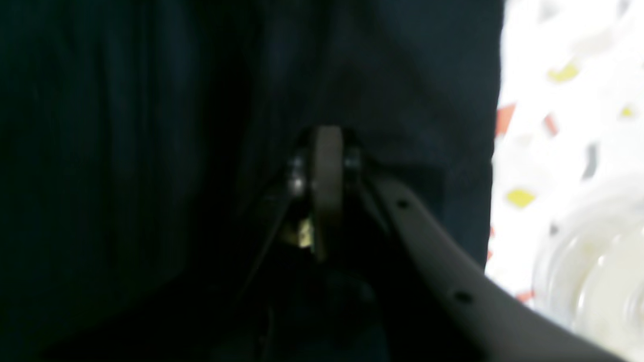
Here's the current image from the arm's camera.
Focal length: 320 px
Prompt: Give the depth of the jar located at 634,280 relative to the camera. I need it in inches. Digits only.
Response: 5.3

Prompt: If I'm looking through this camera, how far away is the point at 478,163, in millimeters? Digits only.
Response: 130

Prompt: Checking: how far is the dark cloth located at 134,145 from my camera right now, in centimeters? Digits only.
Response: 13.5

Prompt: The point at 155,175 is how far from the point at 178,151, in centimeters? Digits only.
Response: 1.4

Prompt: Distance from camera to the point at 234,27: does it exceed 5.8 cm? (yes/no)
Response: yes

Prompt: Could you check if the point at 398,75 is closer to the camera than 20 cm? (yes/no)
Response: yes

